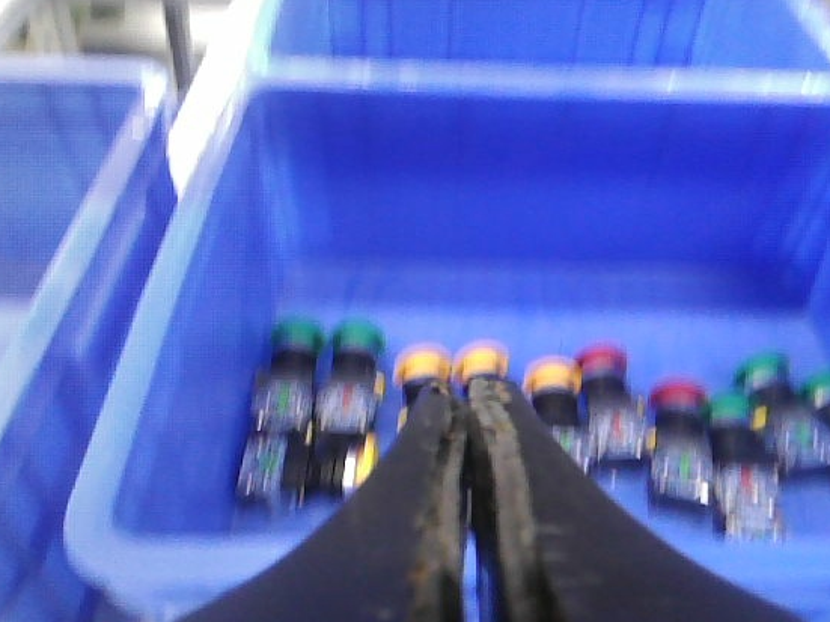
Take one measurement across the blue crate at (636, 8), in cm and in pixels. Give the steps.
Physical size ~ 43.2 cm
Opposite edges: (267, 1), (825, 15)
Size in the image = sqrt((825 - 267)**2 + (15 - 1)**2) = 558 px
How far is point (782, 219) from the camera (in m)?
0.56
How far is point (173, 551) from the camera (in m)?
0.25
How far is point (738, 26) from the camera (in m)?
0.69
